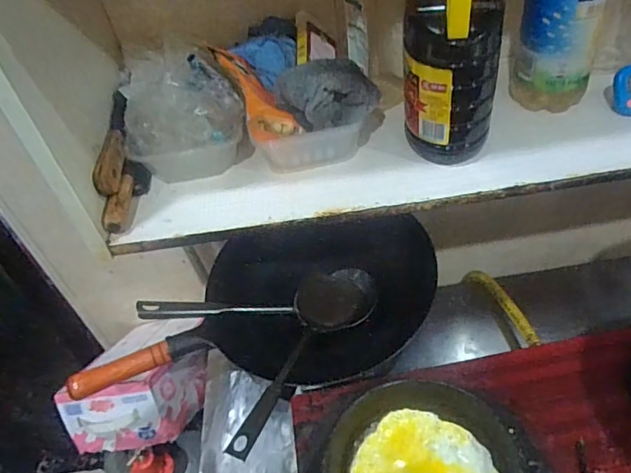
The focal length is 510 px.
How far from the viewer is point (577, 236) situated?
1.042 meters

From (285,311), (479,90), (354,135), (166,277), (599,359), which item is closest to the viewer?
(479,90)

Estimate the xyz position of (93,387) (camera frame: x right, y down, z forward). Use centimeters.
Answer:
(-29.9, 20.4, 70.9)

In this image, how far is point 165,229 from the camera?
586mm

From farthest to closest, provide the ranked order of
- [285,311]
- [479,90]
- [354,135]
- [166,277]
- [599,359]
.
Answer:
[166,277] → [285,311] → [599,359] → [354,135] → [479,90]

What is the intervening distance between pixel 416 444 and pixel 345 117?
1.247ft

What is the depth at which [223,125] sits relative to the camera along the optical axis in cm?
56.2

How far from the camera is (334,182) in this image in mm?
617

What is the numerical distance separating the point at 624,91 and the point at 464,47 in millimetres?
250

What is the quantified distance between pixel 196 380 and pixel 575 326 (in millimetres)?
674

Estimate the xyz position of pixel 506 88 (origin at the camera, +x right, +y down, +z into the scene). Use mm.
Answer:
(264, -205, 689)

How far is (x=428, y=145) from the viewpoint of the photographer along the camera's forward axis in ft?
1.992

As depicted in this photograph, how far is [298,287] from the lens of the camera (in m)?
0.841

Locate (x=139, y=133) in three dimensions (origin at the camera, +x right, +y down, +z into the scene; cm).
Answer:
(-20.2, -11.8, 60.1)

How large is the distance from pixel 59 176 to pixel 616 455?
67.1 cm

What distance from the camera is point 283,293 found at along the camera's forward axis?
0.835 m

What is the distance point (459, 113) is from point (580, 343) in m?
0.368

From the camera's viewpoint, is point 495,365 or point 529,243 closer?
point 495,365

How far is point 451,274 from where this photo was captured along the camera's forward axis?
1.054 m

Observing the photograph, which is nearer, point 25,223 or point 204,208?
point 204,208

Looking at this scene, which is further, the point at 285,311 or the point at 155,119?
the point at 285,311

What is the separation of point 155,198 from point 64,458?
4.596 feet

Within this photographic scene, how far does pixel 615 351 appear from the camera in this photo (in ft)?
2.193
